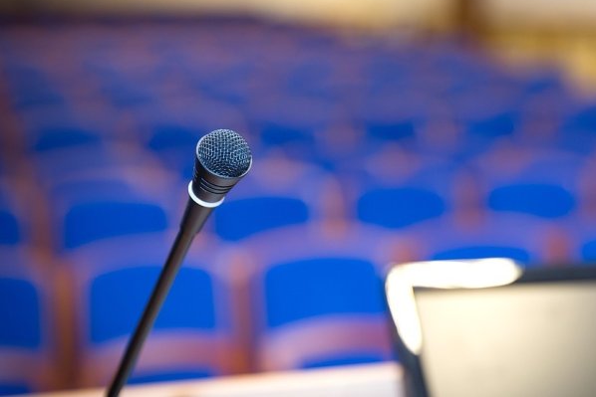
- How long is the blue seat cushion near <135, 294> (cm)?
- 41 cm
